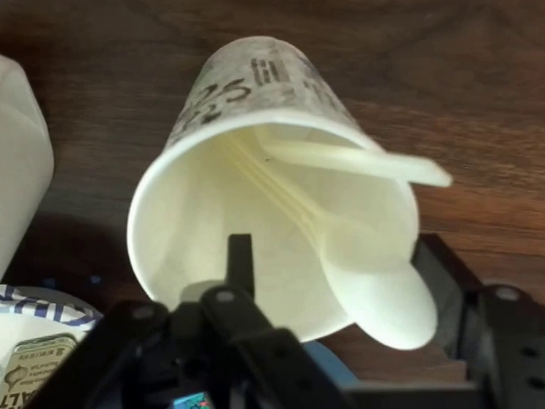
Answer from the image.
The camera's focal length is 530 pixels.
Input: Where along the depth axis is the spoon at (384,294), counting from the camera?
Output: The depth is 16.5 centimeters.
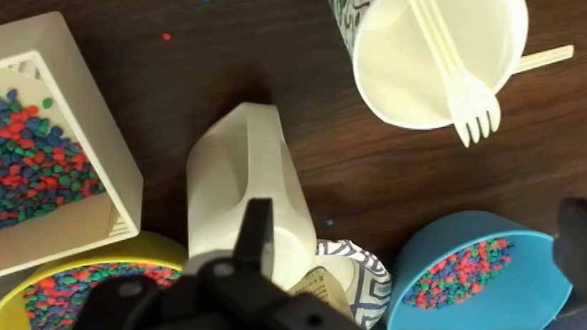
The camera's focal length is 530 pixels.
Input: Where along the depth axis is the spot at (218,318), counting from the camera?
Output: The depth is 11.2 centimeters.
